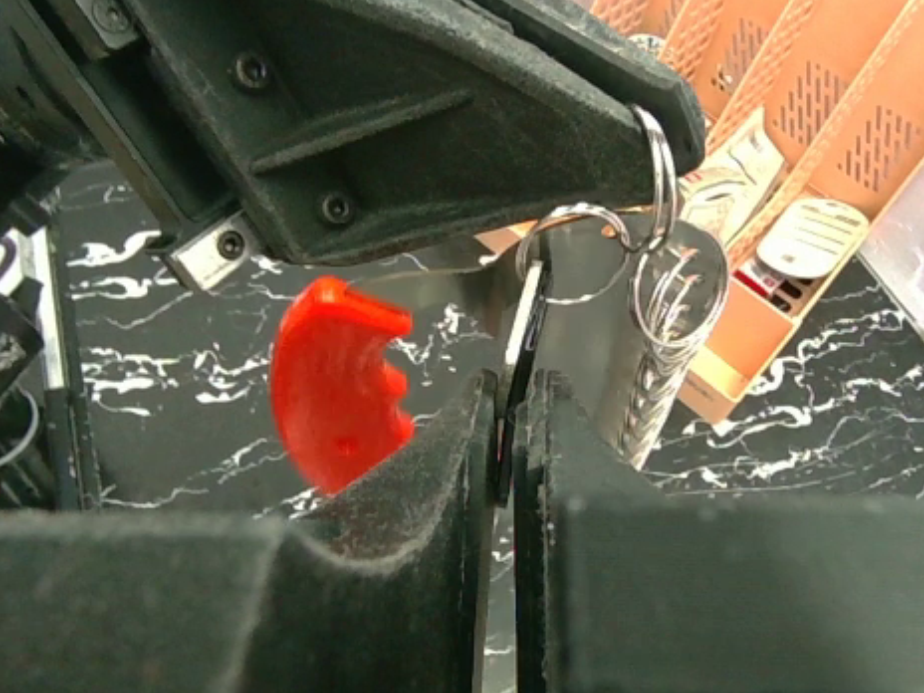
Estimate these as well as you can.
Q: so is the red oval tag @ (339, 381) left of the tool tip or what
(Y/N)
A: Y
